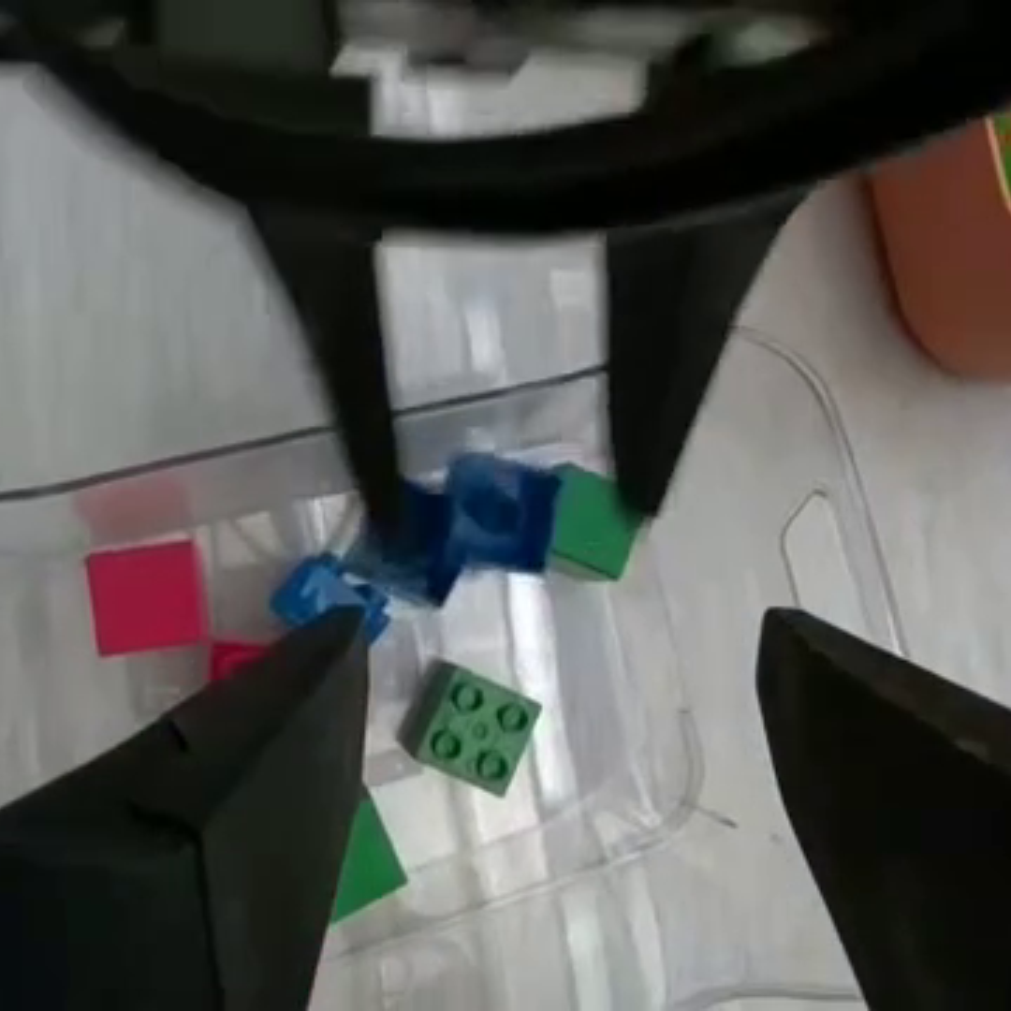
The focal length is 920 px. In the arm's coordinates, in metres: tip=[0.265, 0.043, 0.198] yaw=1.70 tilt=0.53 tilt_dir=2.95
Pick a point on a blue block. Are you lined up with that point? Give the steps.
Blue block: at (478, 523)
Going straight down, the gripper lands at: (389, 647)
Gap right in the image ~ 0.024 m
Gap up in the image ~ 0.040 m
Image right, in the arm's axes = (cos(yaw), sin(yaw)) = (cos(1.70), sin(1.70)) = (-0.129, 0.992)
Image up, in the arm's axes = (-sin(yaw), cos(yaw)) = (-0.992, -0.129)
Move = gap right * image right + gap up * image up = 0.024 * (-0.129, 0.992) + 0.040 * (-0.992, -0.129) = (-0.043, 0.019) m
Goal = tip + move = (0.265, 0.043) + (-0.043, 0.019) = (0.222, 0.062) m
Length of the move = sqrt((-0.043)**2 + 0.019**2) = 0.047 m
Lined up (within 0.02 m)? 0.047 >= 0.02, so no
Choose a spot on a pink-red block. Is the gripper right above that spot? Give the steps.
Pink-red block: at (144, 596)
Going straight down, the gripper lands at: (389, 647)
Gap right in the image ~ -0.074 m
Gap up in the image ~ 0.015 m
Image right, in the arm's axes = (cos(yaw), sin(yaw)) = (cos(1.70), sin(1.70)) = (-0.129, 0.992)
Image up, in the arm's axes = (-sin(yaw), cos(yaw)) = (-0.992, -0.129)
Move = gap right * image right + gap up * image up = -0.074 * (-0.129, 0.992) + 0.015 * (-0.992, -0.129) = (-0.005, -0.075) m
Goal = tip + move = (0.265, 0.043) + (-0.005, -0.075) = (0.260, -0.032) m
Length of the move = sqrt((-0.005)**2 + (-0.075)**2) = 0.075 m
Lined up (within 0.02 m)? 0.075 >= 0.02, so no
